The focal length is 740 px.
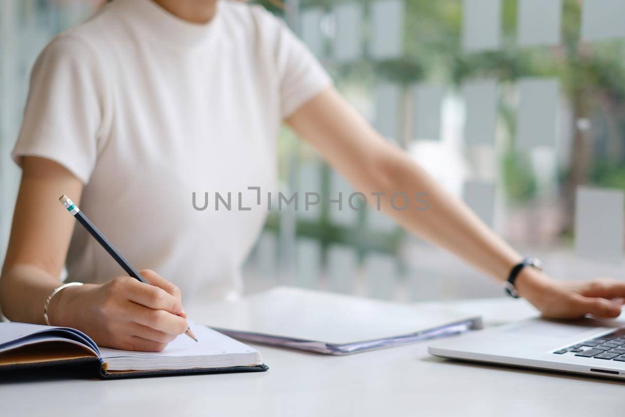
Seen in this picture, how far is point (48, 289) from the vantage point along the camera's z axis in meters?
0.80

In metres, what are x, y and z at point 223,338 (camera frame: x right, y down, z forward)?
(-0.09, 0.14, 0.77)

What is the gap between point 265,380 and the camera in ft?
2.24

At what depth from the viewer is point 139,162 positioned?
3.71ft

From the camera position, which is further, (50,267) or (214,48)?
(214,48)

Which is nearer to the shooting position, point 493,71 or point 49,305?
point 49,305

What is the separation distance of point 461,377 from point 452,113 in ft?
9.11

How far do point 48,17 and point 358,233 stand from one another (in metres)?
1.14

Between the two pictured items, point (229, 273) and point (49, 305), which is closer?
point (49, 305)

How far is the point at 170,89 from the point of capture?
1.19 metres

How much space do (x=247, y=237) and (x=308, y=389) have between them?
2.21ft

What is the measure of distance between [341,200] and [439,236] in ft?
3.52

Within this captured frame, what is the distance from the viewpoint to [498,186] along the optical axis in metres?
1.52

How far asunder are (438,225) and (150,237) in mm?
450

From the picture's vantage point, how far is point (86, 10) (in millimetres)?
2183

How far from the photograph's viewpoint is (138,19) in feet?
3.86

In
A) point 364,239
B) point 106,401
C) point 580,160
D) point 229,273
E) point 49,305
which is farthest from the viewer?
point 580,160

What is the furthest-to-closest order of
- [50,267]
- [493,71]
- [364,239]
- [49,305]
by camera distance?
[493,71], [364,239], [50,267], [49,305]

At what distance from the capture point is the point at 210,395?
63 centimetres

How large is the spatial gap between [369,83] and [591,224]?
3.65ft

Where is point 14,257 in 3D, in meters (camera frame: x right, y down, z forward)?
(-0.36, 0.06, 0.90)

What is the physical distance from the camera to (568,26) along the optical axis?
4.84 metres

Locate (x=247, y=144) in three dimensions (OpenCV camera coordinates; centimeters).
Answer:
(-11, -11, 130)
